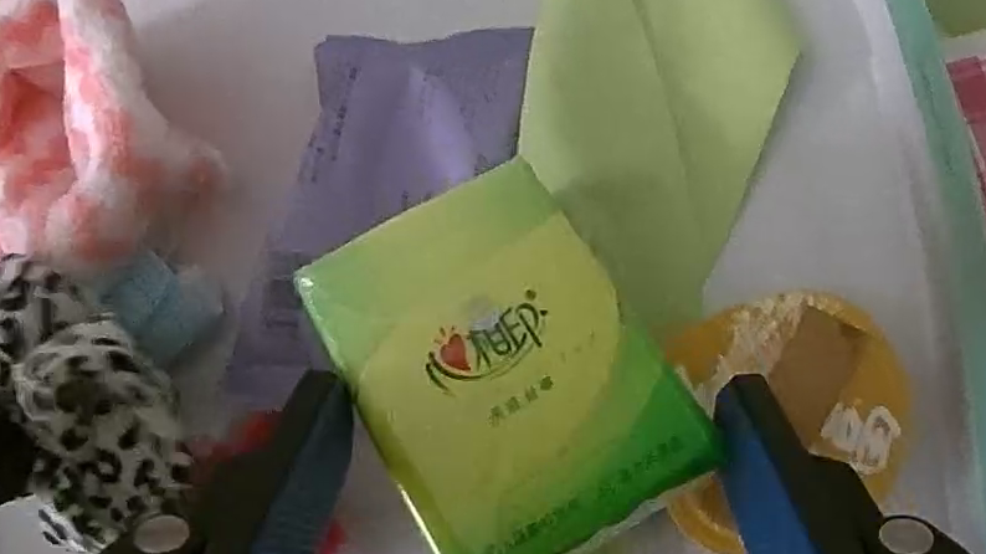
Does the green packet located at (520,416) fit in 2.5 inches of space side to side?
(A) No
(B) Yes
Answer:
(B)
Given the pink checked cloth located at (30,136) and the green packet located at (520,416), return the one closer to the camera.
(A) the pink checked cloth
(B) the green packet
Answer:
(B)
